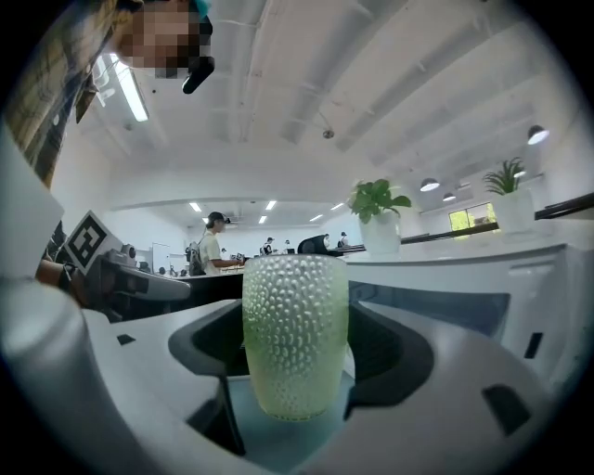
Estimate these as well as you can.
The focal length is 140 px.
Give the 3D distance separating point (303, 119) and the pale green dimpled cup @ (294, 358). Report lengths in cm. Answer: roughly 317.3 cm
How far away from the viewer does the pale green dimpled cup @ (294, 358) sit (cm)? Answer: roughly 6.0 cm
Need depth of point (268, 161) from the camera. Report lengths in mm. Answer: roughly 2742 mm
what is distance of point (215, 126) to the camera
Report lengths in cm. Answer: roughly 194.5 cm
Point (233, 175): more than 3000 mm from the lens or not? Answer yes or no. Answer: no
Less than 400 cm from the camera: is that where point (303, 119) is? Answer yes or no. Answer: yes
